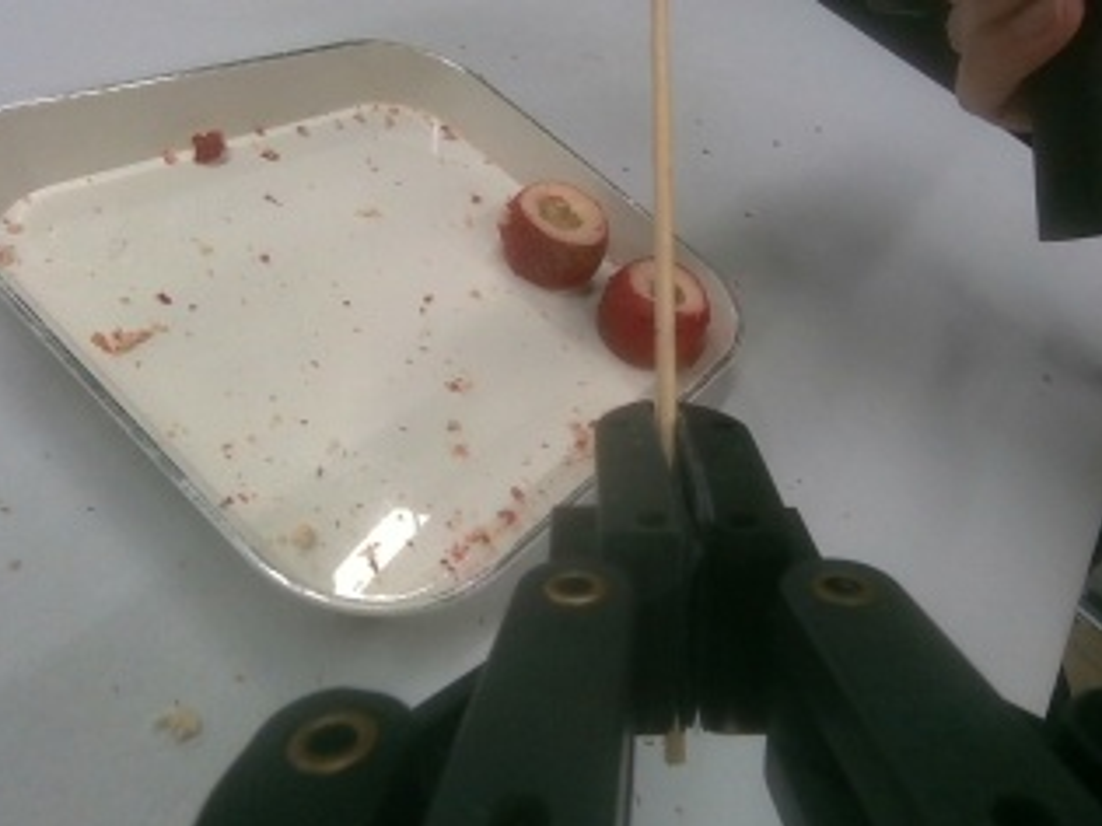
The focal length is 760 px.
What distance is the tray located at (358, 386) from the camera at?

17.3 cm

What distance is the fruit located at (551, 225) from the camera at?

20.7 cm

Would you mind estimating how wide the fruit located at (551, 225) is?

2.9 cm

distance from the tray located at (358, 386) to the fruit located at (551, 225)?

7.1 cm

